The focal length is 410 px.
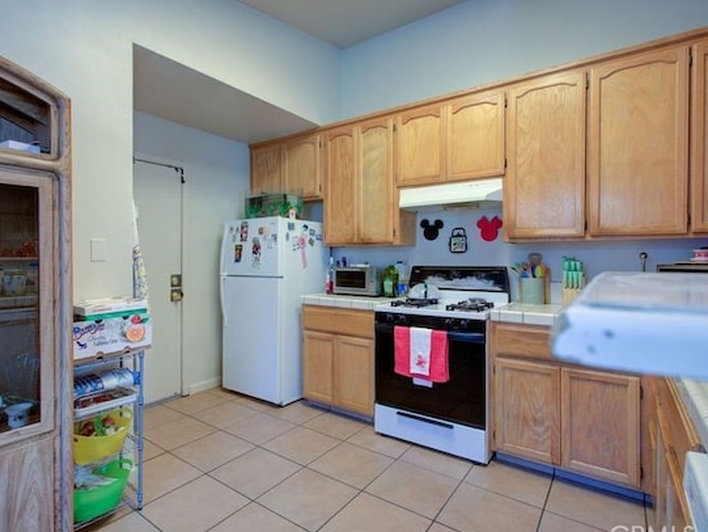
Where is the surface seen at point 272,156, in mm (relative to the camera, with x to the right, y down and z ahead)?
(-771, -1027, 3837)

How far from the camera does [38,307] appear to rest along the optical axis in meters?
1.57

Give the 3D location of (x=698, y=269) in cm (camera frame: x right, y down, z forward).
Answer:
(160, 2, 201)

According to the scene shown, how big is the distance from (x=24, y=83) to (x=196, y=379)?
8.91ft

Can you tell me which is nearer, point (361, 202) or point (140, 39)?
point (140, 39)

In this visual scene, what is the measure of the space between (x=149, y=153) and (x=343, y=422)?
2.59 metres

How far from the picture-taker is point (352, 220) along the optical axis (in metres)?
3.36

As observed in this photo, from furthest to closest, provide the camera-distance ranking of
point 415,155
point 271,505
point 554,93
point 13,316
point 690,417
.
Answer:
point 415,155 → point 554,93 → point 271,505 → point 13,316 → point 690,417

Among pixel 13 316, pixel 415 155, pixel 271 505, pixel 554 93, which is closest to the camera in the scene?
pixel 13 316

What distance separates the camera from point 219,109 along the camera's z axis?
3.07 m

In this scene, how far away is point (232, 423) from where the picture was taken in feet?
9.68

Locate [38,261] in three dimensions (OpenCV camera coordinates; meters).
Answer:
(-1.25, -0.02, 1.56)

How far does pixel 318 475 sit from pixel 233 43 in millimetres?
2774

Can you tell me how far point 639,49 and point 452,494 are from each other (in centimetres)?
257

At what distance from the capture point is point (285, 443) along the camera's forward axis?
8.77ft

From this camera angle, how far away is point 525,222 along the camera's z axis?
8.69ft

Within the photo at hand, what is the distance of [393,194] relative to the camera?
3.15 m

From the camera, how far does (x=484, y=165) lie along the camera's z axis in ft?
9.08

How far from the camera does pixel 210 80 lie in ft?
8.57

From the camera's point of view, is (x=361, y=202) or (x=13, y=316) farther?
(x=361, y=202)

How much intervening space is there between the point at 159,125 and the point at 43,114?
1.67 metres

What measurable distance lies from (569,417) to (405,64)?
113 inches

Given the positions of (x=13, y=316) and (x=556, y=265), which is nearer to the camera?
(x=13, y=316)
